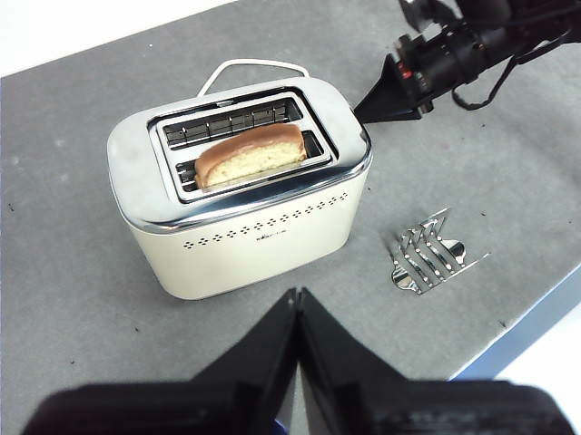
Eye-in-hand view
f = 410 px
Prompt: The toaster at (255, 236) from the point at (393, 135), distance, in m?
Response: 0.363

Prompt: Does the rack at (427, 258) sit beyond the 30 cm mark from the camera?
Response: Yes.

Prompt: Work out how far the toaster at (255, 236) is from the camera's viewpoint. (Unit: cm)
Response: 39.9

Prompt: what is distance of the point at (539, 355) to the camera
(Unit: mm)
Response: 489

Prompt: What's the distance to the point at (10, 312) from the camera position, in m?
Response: 0.486

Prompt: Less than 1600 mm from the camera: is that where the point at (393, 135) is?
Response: Yes.

